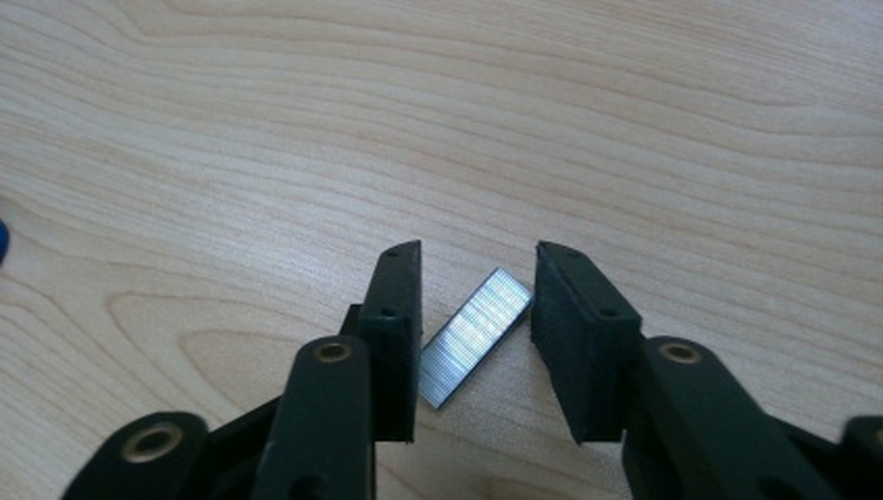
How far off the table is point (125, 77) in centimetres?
Approximately 0.0 centimeters

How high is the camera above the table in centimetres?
Approximately 11.5 centimeters

